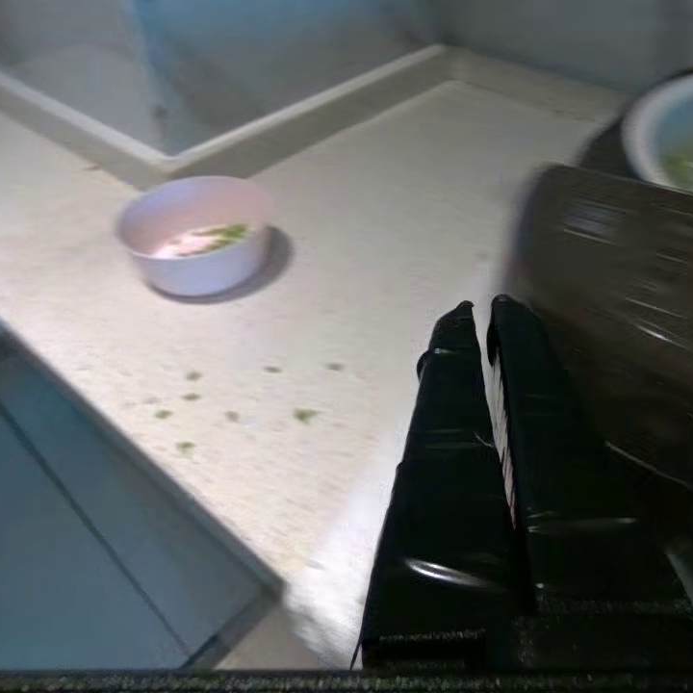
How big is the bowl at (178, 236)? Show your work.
Physical size: about 11.8 cm
Opposite edges: (116, 236), (269, 236)
Size in the image = 269 - 116 = 153 px
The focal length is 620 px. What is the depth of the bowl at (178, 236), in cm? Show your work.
Distance = focal length * physical size / size in the image = 620 * 11.8 / 153 = 47.8 cm
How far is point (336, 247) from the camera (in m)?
0.53
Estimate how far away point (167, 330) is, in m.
0.45
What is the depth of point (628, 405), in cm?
18.1
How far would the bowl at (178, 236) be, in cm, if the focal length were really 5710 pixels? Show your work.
Distance = focal length * physical size / size in the image = 5710 * 11.8 / 153 = 440.4 cm
